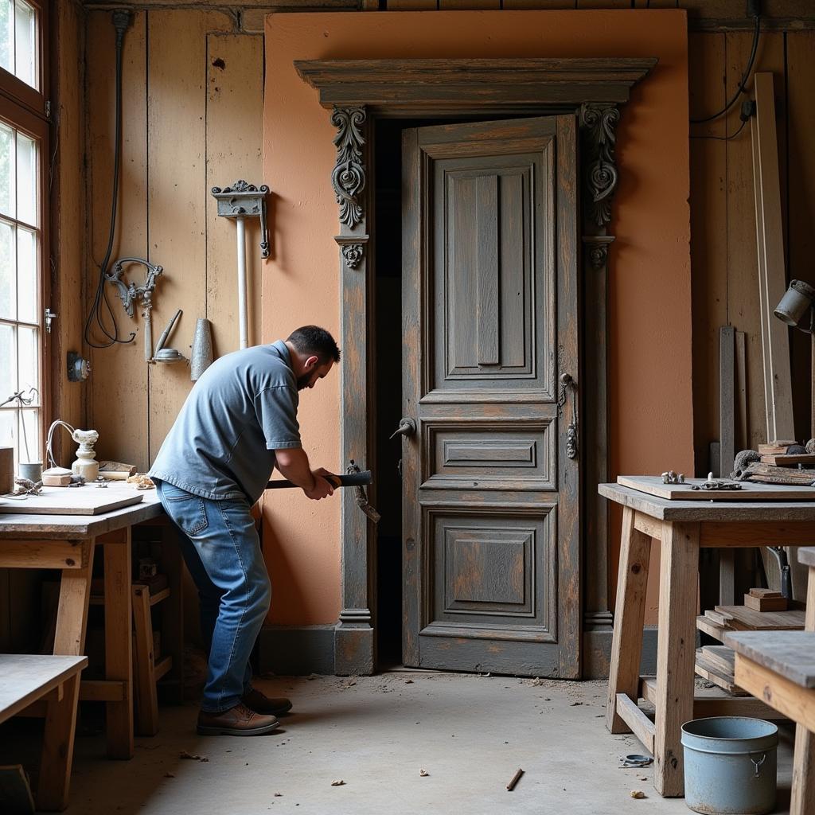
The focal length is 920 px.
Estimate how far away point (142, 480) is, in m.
4.082
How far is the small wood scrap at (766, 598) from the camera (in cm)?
352.1
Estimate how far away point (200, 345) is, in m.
4.480
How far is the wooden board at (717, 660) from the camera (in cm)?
329.3
